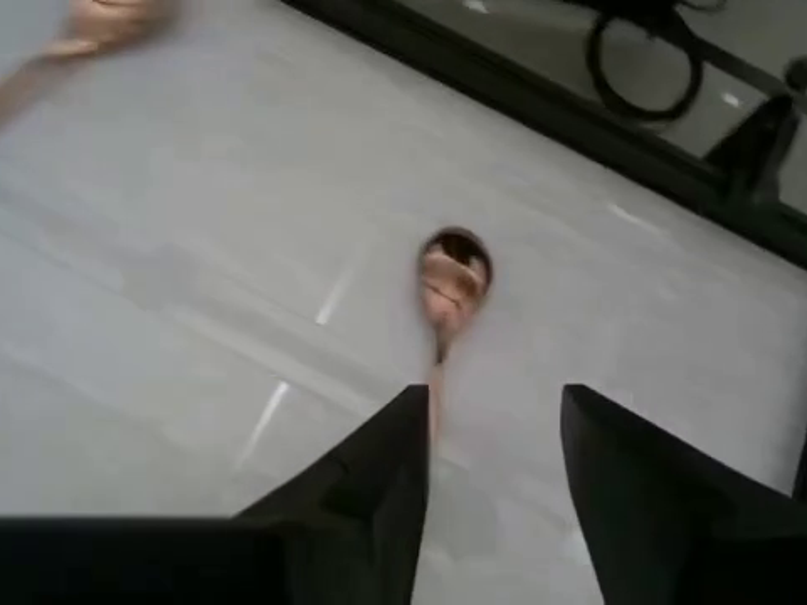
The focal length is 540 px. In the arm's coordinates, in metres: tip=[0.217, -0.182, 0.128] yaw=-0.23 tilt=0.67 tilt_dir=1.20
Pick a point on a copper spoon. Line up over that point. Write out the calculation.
Copper spoon: pixel (108, 24)
Spot straight below the gripper: (434, 438)
Offset right in the picture ≈ -0.158 m
Offset up in the picture ≈ 0.188 m
Picture right, in the arm's axes = (cos(yaw), sin(yaw)) = (cos(-0.23), sin(-0.23)) = (0.974, -0.228)
Picture up, in the arm's axes = (-sin(yaw), cos(yaw)) = (0.228, 0.974)
Move = offset right * picture right + offset up * picture up = -0.158 * (0.974, -0.228) + 0.188 * (0.228, 0.974) = (-0.111, 0.219) m
Goal = tip + move = (0.217, -0.182) + (-0.111, 0.219) = (0.106, 0.037) m
Length of the move = sqrt((-0.111)^2 + 0.219^2) = 0.246 m
Lined up before moving (within 0.02 m)? 0.246 >= 0.02, so no
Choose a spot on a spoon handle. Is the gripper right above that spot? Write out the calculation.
Spoon handle: pixel (2, 98)
Spot straight below the gripper: (434, 438)
Offset right in the picture ≈ -0.204 m
Offset up in the picture ≈ 0.152 m
Picture right, in the arm's axes = (cos(yaw), sin(yaw)) = (cos(-0.23), sin(-0.23)) = (0.974, -0.228)
Picture up, in the arm's axes = (-sin(yaw), cos(yaw)) = (0.228, 0.974)
Move = offset right * picture right + offset up * picture up = -0.204 * (0.974, -0.228) + 0.152 * (0.228, 0.974) = (-0.164, 0.195) m
Goal = tip + move = (0.217, -0.182) + (-0.164, 0.195) = (0.053, 0.013) m
Length of the move = sqrt((-0.164)^2 + 0.195^2) = 0.255 m
Lined up (within 0.02 m)? 0.255 >= 0.02, so no
